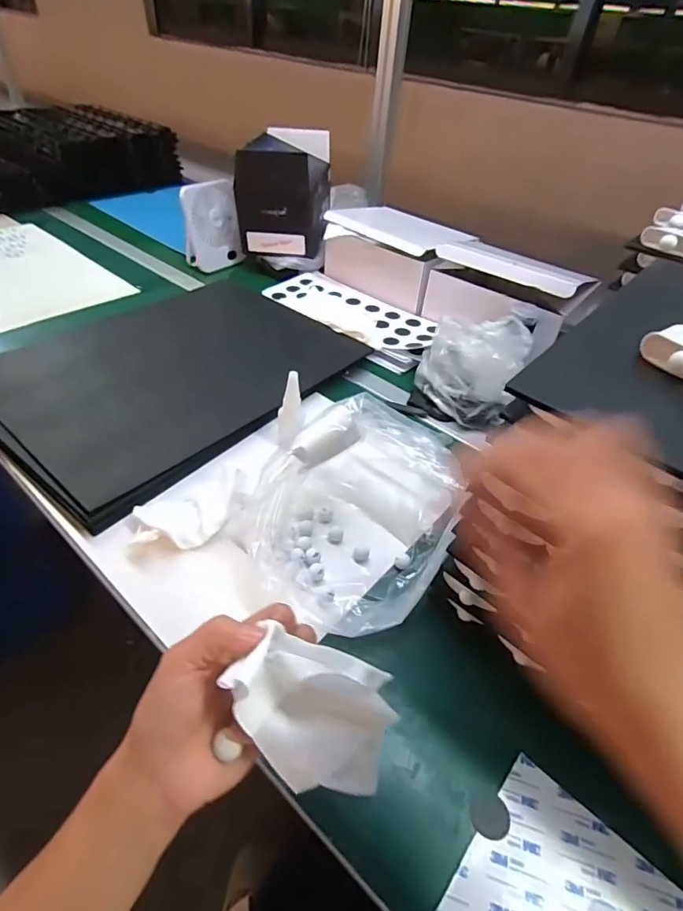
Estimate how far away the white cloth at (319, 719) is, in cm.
26.7
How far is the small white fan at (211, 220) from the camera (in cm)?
98.4
